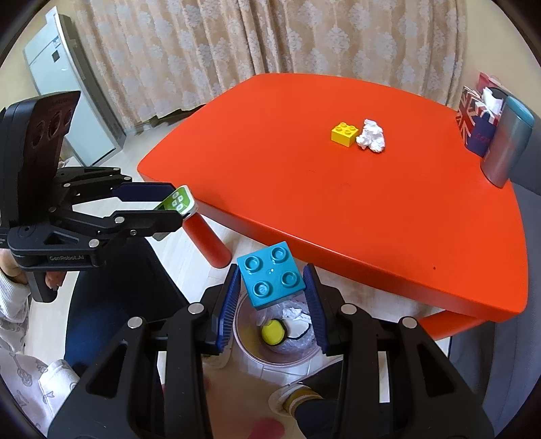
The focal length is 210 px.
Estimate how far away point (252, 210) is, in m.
0.24
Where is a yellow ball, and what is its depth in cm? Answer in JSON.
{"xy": [272, 333], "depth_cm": 49.9}
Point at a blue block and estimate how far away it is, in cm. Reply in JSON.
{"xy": [271, 275], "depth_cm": 11.2}
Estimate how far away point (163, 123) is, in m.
1.67
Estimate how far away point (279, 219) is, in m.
0.23
